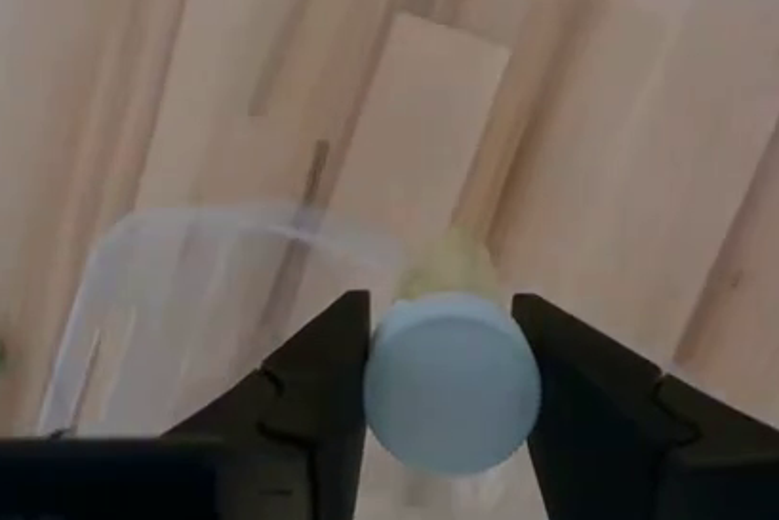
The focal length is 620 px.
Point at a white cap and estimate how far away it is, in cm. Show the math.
Location: (452, 370)
Edges: (452, 294), (452, 473)
Apparent size = 473 - 294 = 179 px
Real size ≈ 2.6 cm
Distance from the camera = focal length * real size / apparent size = 620 * 2.6 / 179 = 9.0 cm
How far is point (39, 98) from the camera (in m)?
0.22
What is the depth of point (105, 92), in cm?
21.9
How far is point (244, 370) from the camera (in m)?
0.23
